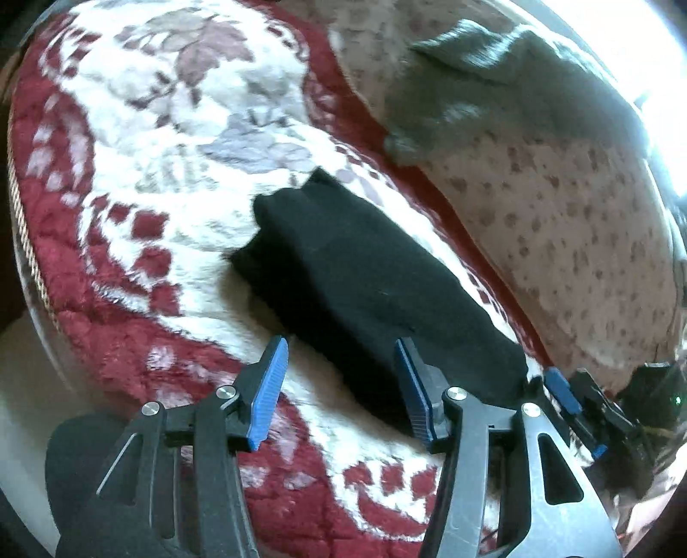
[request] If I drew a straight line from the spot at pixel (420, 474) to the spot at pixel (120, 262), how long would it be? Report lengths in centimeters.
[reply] around 25.9 cm
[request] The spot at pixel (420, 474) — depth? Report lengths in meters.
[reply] around 0.156 m
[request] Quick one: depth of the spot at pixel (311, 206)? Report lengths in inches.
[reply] around 6.7 in
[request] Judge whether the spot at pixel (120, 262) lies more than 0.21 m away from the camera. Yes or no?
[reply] no
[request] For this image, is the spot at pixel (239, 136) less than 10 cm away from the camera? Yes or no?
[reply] no
